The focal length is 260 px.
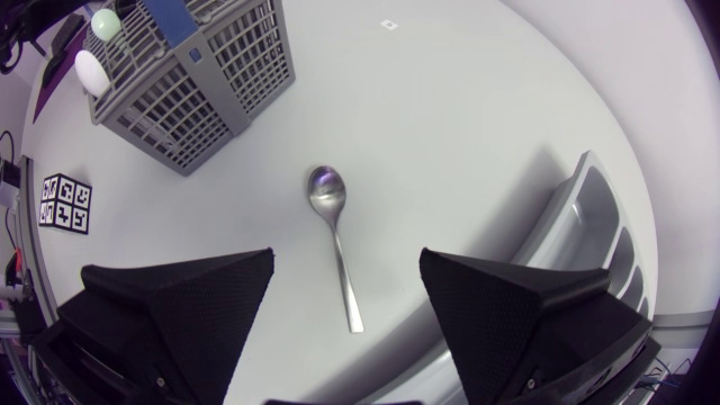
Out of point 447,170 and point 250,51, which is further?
point 447,170

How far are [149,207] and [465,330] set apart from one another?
0.265m

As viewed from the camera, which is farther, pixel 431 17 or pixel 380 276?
pixel 431 17

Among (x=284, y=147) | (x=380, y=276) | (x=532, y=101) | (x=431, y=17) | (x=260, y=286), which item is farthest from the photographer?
(x=431, y=17)

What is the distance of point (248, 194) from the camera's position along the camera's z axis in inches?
7.87

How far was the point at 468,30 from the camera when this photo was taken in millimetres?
267

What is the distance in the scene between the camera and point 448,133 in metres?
0.221

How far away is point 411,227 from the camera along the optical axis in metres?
0.197

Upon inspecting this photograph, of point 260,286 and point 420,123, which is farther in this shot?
point 420,123

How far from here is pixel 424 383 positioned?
16.1cm

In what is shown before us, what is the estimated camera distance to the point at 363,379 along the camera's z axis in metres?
0.163

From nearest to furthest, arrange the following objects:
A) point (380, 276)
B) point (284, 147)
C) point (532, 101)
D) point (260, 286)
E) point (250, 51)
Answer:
point (260, 286) < point (250, 51) < point (380, 276) < point (284, 147) < point (532, 101)

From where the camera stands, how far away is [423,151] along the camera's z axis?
21.5 cm

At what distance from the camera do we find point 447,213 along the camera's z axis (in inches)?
7.94

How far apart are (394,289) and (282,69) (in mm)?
203

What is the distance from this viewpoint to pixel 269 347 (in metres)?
0.168

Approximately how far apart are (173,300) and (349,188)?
6.62 inches

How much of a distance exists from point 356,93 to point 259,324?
21.8 cm

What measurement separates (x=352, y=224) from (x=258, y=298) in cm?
11.7

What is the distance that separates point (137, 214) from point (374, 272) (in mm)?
233

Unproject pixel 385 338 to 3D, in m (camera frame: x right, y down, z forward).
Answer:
(0.028, 0.115, 0.173)

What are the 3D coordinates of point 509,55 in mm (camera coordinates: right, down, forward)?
(214, -180, 261)

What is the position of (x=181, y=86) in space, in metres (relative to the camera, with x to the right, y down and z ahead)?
(-0.106, -0.065, 0.126)
